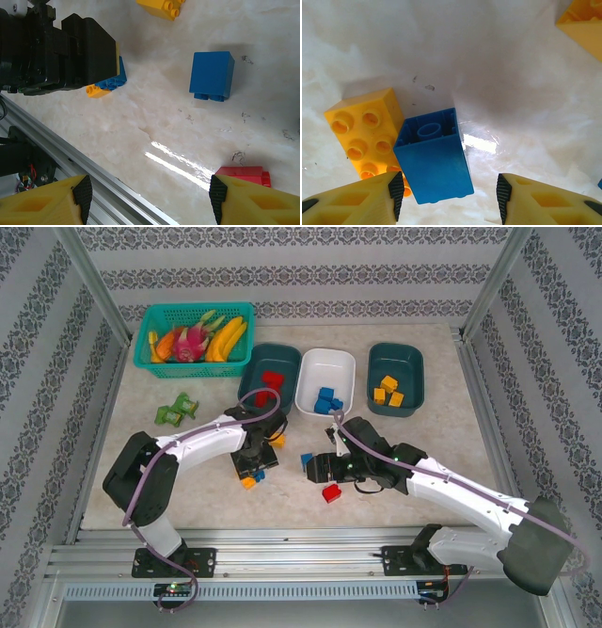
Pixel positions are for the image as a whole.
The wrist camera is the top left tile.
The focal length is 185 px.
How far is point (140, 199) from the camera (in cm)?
24.8
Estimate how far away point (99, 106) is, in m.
0.288
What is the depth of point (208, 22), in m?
0.197
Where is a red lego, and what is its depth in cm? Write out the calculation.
Location: (246, 174)
Edges: (222, 166), (270, 178)
Size in the image = sqrt((270 - 222)^2 + (178 - 166)^2) = 49 px
Actual size ≈ 4.4 cm
Depth = focal length * actual size / size in the image = 185 * 4.4 / 49 = 16.6 cm
